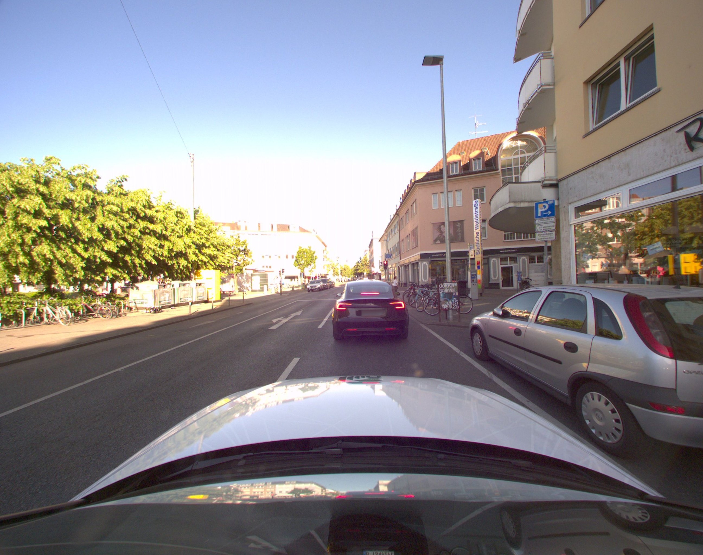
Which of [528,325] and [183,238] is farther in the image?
[183,238]

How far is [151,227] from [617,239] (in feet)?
67.1

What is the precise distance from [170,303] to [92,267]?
150 inches

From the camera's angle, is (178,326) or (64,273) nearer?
(178,326)

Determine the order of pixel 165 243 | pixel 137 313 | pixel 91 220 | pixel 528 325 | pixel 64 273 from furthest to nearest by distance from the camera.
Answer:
pixel 165 243, pixel 137 313, pixel 91 220, pixel 64 273, pixel 528 325

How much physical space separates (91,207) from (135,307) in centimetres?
519

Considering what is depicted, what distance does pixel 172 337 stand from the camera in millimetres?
7715

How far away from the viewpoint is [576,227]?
26.7 ft

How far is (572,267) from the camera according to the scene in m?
8.17

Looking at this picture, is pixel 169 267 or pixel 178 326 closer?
pixel 178 326

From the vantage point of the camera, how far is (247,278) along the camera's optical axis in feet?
139

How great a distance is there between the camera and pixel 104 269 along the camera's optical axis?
12757 mm

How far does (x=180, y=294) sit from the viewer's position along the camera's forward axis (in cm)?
1611

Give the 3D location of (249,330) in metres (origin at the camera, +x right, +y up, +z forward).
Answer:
(-3.31, -1.67, 8.12)

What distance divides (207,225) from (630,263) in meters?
22.7

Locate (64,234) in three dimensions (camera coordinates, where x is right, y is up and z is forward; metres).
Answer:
(-12.09, 1.71, 10.91)

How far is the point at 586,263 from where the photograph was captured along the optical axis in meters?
8.10

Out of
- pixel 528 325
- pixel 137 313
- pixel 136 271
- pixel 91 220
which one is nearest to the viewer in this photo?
pixel 528 325

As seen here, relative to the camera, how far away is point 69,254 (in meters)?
11.3

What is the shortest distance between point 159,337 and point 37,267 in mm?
7360

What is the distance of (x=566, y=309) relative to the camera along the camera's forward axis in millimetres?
2856

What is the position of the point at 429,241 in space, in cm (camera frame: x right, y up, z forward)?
(748, 345, 2704)

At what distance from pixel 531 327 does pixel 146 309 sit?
17466mm
